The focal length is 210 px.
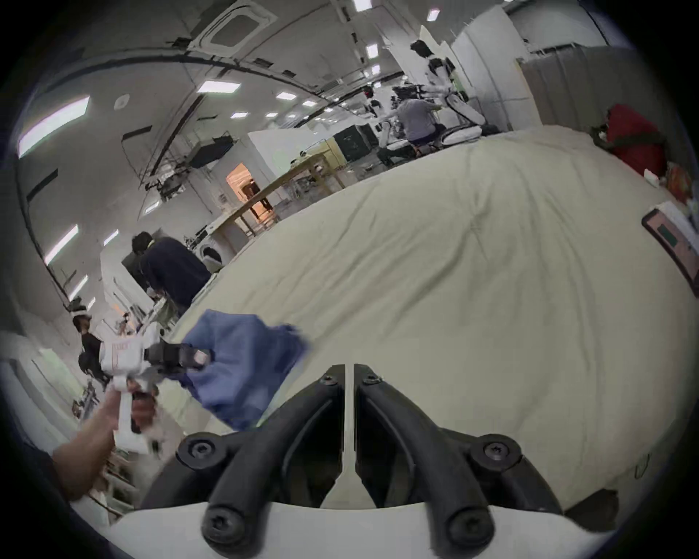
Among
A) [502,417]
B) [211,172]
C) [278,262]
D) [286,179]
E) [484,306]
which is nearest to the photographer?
[502,417]

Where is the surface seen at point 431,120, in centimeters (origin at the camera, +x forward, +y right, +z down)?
(216.8, 113.6, -222.5)

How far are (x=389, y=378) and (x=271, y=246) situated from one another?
0.799 m

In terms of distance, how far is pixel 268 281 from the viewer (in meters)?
0.514

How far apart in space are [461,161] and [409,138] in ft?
8.456

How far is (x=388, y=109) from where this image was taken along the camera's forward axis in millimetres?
2627

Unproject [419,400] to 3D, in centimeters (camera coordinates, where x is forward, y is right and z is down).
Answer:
(14.8, 5.9, 10.0)

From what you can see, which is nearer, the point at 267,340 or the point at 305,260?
the point at 267,340

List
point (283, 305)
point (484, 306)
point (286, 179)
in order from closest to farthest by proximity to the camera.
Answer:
point (484, 306), point (283, 305), point (286, 179)

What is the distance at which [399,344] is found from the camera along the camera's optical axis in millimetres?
197

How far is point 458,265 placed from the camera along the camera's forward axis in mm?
234

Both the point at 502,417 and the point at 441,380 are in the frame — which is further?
the point at 441,380

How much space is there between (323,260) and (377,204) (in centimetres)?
24.9

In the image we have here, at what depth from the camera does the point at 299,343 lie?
0.862 feet

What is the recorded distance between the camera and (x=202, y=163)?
506.4 cm

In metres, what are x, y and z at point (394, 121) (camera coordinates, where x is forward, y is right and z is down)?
(2.817, 0.774, -2.716)

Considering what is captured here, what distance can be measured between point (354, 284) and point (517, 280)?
220 mm

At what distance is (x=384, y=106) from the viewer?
2.613 meters

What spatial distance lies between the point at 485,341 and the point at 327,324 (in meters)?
0.193

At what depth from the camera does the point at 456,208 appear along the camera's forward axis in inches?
13.15

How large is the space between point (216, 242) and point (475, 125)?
3539 millimetres

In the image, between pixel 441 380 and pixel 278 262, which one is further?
pixel 278 262

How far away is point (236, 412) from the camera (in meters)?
0.195
